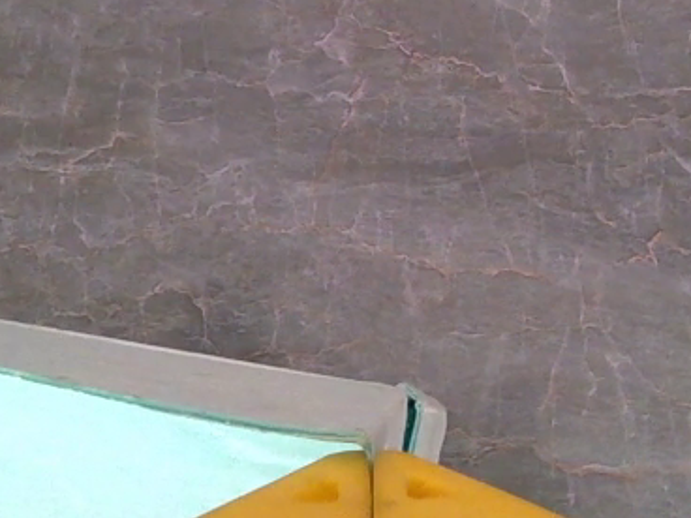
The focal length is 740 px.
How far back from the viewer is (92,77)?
0.894ft

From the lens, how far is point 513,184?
9.24 inches

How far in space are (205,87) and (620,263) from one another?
0.506 feet

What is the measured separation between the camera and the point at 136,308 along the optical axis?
250mm

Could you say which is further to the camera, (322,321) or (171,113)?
(171,113)

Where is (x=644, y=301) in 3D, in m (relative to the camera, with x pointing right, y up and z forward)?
(0.091, -0.013, 0.220)

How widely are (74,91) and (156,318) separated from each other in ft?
0.309

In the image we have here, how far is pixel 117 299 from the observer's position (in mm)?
252

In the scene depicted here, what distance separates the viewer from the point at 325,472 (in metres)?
0.085

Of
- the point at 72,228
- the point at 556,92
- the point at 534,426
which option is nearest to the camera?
the point at 534,426

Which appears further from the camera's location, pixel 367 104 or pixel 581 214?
pixel 367 104

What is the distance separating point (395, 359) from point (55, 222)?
0.130 metres

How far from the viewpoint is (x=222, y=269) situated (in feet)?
0.810

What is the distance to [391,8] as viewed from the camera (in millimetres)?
256

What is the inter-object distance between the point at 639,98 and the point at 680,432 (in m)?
0.105

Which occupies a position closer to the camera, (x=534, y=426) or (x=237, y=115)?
(x=534, y=426)

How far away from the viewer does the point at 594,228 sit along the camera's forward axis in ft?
0.745

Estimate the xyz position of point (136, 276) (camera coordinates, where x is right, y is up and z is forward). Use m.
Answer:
(-0.071, -0.006, 0.252)

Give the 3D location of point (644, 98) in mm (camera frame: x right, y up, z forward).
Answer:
(98, 52, 233)

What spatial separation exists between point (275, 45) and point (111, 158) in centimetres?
7.1

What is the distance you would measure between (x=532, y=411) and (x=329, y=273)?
2.99 inches

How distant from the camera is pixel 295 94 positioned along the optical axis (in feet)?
0.839

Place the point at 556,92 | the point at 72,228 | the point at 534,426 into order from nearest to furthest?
the point at 534,426
the point at 556,92
the point at 72,228
